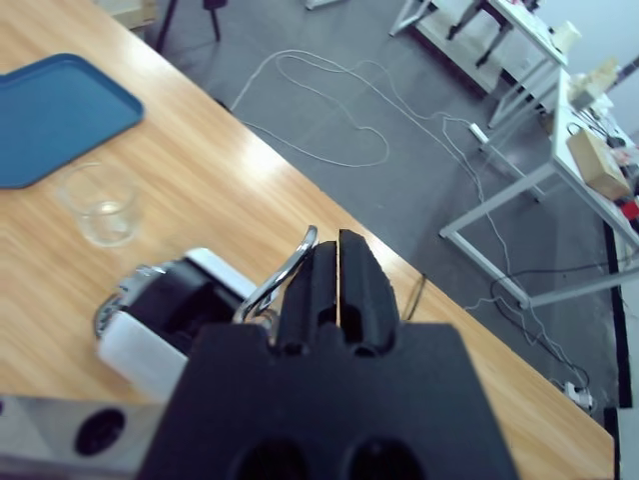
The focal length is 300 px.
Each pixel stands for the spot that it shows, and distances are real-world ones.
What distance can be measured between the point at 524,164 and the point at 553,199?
431 millimetres

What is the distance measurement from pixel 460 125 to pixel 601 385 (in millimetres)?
2219

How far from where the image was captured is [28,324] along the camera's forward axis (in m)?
0.314

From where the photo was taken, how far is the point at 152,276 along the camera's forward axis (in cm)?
20.3

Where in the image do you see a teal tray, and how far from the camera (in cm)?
(55, 111), 42.0 cm

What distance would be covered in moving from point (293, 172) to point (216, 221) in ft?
0.607

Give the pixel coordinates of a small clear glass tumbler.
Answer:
[101,205]

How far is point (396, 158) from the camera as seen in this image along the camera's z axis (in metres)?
1.976

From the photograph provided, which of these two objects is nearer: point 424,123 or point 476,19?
point 424,123

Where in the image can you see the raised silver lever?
[285, 271]

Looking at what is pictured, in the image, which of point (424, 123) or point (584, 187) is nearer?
point (584, 187)

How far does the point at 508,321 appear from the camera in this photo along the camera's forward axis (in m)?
1.775

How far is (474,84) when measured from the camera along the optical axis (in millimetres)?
3145

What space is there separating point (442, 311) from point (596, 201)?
3.810 ft

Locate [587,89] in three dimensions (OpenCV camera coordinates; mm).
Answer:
(1428, -906, 1581)

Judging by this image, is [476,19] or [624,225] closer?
[624,225]

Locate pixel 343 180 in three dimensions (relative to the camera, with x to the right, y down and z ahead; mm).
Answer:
(91, -417, 1674)

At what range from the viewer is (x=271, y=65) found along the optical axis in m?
1.833

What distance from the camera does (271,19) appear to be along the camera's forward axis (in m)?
2.045

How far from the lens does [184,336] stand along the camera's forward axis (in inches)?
7.34
